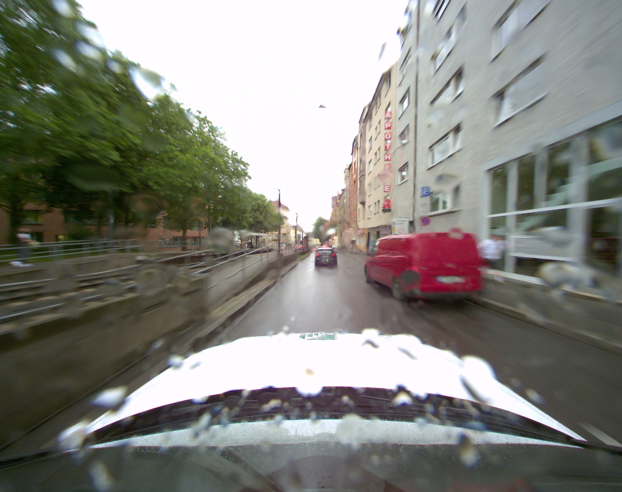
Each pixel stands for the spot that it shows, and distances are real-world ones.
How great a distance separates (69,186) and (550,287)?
28250mm

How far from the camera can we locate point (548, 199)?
6.92 m

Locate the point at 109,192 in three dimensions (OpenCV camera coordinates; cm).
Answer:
(-1480, -370, 1672)

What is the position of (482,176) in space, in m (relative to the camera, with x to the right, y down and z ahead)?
(6.77, -2.73, 9.44)

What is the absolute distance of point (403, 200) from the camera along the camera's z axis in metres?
17.3

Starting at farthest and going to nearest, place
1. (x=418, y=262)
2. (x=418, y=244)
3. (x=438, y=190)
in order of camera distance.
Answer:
(x=438, y=190) > (x=418, y=244) > (x=418, y=262)

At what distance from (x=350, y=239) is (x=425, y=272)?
4369 cm

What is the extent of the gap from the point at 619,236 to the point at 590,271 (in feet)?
15.1

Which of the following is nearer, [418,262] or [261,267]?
[418,262]

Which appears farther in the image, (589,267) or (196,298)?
(589,267)

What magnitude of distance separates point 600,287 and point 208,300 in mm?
8855

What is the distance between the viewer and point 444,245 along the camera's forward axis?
544 cm

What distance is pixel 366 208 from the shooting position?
102 ft

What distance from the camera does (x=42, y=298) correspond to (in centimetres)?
711

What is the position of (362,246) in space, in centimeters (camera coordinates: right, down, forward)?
(704, 32, 3493)

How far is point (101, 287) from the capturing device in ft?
29.9

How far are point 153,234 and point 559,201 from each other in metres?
48.1

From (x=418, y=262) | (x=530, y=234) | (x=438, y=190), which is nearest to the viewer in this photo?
(x=418, y=262)

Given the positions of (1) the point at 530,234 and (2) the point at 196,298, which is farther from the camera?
(1) the point at 530,234

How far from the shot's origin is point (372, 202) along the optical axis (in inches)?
1077

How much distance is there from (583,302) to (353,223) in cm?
3996

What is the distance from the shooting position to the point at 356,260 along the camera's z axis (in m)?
22.7

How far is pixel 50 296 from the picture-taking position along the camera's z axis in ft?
24.1
